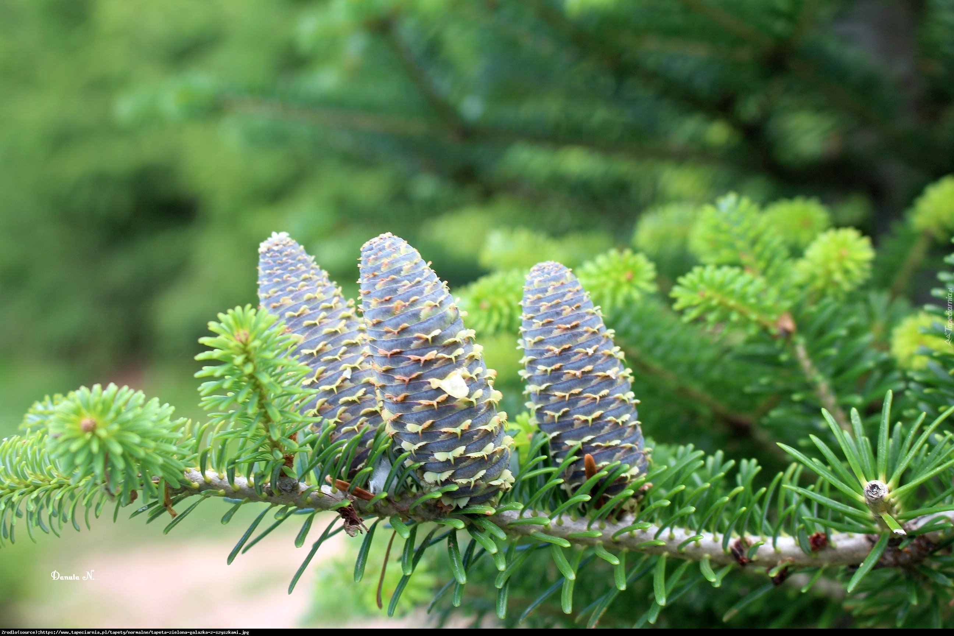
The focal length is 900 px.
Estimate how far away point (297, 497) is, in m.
0.204
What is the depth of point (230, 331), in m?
0.184
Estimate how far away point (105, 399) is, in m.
0.176
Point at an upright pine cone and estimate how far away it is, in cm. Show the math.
Pixel: (432, 375)
Opposite edges: (377, 237), (482, 501)
Span in the image = √((482 - 377)² + (501 - 237)²) = 284 px
Real span ≈ 6.2 cm
Depth = focal length · real span / span in the image = 900 · 6.2 / 284 = 19.6 cm
